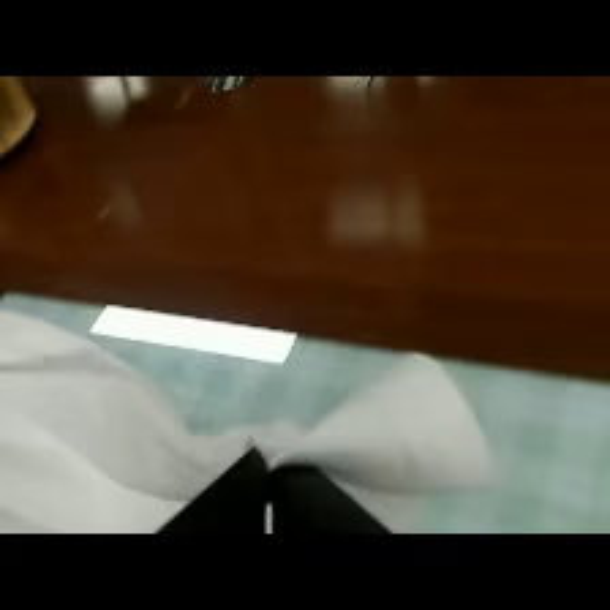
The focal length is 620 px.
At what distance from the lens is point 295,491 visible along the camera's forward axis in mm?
155

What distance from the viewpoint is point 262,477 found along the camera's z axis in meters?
0.171

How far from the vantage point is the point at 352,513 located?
0.144 m

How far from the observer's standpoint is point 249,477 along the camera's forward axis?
6.49 inches
